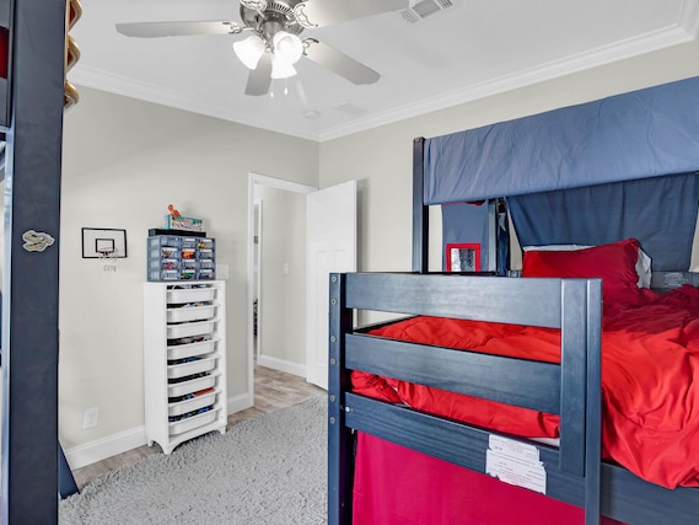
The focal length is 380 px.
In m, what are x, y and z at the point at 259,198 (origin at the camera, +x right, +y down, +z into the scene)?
(-1.08, -0.77, 4.69)

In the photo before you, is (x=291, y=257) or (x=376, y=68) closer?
(x=376, y=68)

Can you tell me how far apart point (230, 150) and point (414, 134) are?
5.19 ft

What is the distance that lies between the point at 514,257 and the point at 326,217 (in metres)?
1.81

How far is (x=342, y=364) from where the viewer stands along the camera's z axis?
1233 mm

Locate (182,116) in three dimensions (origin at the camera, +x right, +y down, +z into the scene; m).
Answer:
(-1.29, -1.13, 3.02)

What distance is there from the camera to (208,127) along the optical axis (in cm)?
317

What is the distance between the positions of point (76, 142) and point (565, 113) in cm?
277

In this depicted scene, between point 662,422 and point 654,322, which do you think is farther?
point 654,322

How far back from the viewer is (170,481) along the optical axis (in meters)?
2.25

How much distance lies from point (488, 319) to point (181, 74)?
2716 millimetres

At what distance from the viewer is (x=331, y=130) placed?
12.7 ft

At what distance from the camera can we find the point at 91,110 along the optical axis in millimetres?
2560

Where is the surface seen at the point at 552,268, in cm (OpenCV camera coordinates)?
(121, 4, 226)

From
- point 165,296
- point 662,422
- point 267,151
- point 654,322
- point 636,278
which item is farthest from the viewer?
point 267,151

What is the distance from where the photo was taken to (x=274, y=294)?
4455 millimetres

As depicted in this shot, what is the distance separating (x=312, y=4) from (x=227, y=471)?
8.11 feet

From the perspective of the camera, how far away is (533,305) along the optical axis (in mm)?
862

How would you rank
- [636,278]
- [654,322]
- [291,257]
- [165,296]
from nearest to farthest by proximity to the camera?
1. [654,322]
2. [636,278]
3. [165,296]
4. [291,257]

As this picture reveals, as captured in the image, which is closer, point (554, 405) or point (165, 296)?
point (554, 405)

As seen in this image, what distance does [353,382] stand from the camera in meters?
1.25

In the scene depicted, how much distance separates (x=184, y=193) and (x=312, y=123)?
1385 mm

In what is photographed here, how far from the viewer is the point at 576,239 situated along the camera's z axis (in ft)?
7.91
